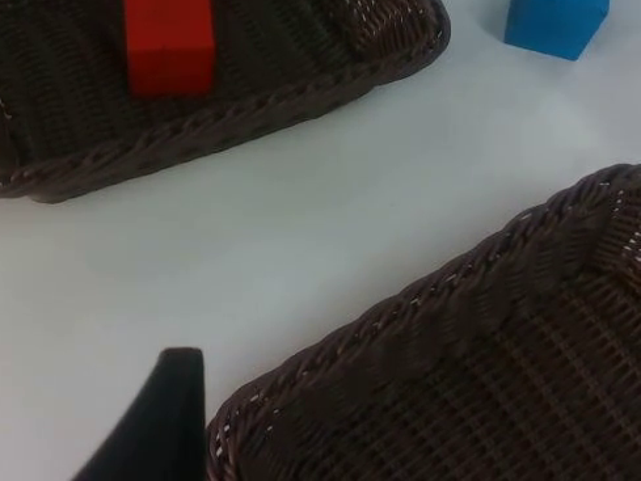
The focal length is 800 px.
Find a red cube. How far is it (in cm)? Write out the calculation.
Location: (171, 36)
Edges: (125, 38), (214, 35)
Size in pixels = √((214 - 125)² + (38 - 35)²) = 89 px
Real size ≈ 5.0 cm
Distance from the camera = focal length · real size / size in pixels = 800 · 5.0 / 89 = 44.9 cm
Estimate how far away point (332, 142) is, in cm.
50.1
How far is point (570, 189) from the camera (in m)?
0.418
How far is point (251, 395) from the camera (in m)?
0.357
